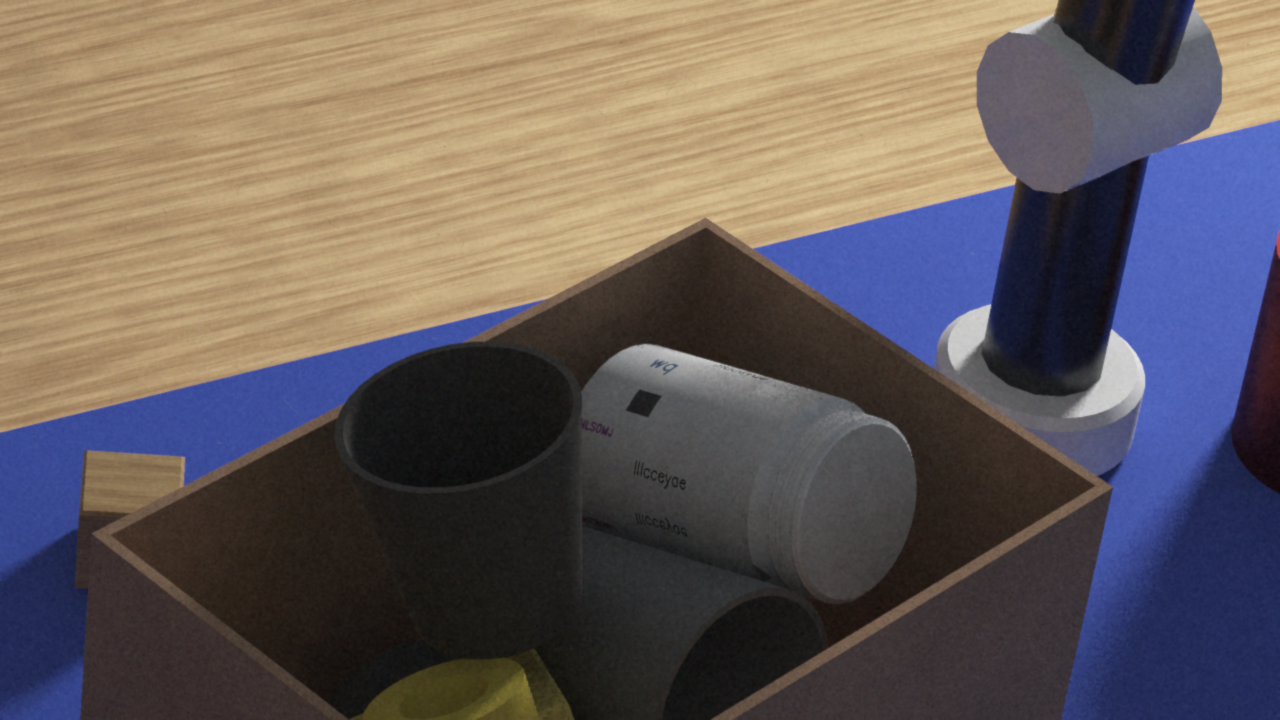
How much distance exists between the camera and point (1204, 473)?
6.615ft

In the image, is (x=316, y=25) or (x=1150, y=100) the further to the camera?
(x=316, y=25)

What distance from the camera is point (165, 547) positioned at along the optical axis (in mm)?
1668

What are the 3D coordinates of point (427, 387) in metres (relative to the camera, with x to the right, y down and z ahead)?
(-0.073, 0.009, 1.691)

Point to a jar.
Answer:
[744, 473]

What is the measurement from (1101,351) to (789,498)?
321 millimetres

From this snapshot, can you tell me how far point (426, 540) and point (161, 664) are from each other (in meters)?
0.098

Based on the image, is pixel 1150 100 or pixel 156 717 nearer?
pixel 156 717

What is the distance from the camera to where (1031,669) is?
5.744ft

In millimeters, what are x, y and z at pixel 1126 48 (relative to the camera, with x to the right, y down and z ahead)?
(187, -120, 1881)

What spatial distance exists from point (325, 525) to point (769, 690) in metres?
0.200

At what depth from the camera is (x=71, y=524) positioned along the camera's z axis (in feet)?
6.257

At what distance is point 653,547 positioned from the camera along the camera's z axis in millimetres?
1758

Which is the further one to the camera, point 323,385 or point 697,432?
point 323,385

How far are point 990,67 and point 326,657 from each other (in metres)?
0.363

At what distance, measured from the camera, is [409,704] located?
5.487 ft

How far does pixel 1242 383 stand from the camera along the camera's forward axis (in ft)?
6.653

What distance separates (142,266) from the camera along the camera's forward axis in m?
3.440
